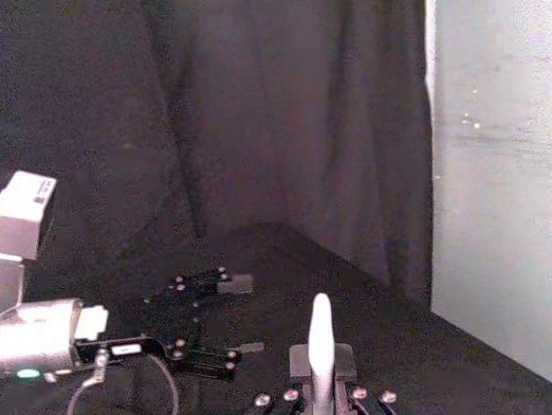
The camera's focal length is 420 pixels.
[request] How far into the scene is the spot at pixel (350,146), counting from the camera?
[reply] 84.9 centimetres
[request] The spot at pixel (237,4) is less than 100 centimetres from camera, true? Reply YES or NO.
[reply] YES
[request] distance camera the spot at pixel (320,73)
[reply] 79.4 centimetres
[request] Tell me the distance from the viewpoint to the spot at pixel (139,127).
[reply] 73.4 centimetres
